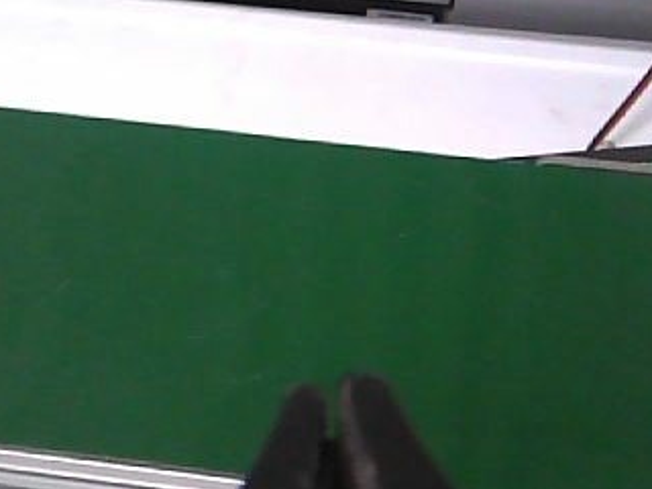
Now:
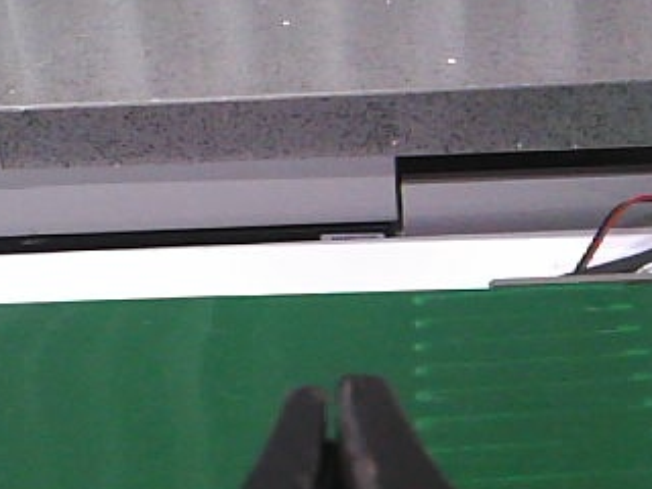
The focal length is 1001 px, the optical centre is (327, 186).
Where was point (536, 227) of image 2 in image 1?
[591, 30]
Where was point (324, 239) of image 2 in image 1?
[370, 15]
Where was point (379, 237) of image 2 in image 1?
[428, 21]
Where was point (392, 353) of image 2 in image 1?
[435, 232]
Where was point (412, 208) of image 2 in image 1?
out of view
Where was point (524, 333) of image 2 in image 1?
[567, 226]
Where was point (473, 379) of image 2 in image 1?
[510, 278]
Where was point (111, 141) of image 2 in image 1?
out of view
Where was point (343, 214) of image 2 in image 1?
out of view
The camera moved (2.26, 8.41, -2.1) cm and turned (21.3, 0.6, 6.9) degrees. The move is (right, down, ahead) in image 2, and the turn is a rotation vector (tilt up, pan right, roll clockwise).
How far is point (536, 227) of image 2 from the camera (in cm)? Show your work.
Match in image 1: (591, 30)
Lens distortion: small
Corrected for the turn = (591, 30) rotated by (-21.3, -0.6, -6.9) degrees = (583, 375)
Parallax in y = 375 - 227 = 148 px
Pixels from centre = 375 - 186 = 189 px
Depth = (focal length * move down - pixels from centre * move ahead) / parallax = (1001 * 8.41 - 189 * (-2.1)) / 148 = (8418.41 - (-396.9)) / 148 = 8815.31 / 148 = 59.6 cm
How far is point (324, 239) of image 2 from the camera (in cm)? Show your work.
Match in image 1: (370, 15)
Lens distortion: small
Corrected for the turn = (370, 15) rotated by (-21.3, -0.6, -6.9) degrees = (361, 387)
Parallax in y = 387 - 239 = 148 px
Pixels from centre = 387 - 186 = 201 px
Depth = (focal length * move down - pixels from centre * move ahead) / parallax = (1001 * 8.41 - 201 * (-2.1)) / 148 = (8418.41 - (-422.1)) / 148 = 8840.51 / 148 = 59.7 cm
